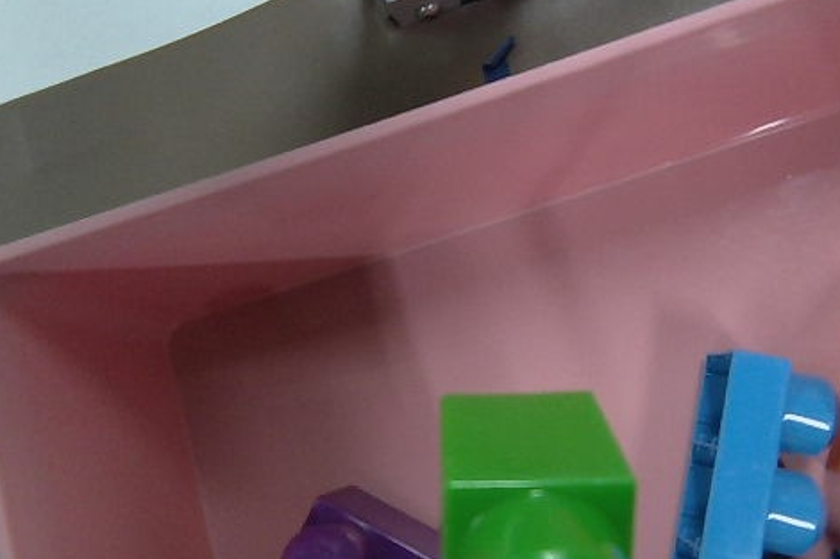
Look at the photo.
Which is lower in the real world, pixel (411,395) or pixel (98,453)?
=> pixel (411,395)
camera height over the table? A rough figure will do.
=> 31 cm
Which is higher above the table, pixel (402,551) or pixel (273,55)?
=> pixel (402,551)
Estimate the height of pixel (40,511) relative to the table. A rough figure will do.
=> 9 cm
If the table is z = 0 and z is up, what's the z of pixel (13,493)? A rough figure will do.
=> 10 cm
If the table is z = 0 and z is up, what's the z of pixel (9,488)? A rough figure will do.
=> 10 cm
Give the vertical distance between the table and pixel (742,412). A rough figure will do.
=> 4 cm
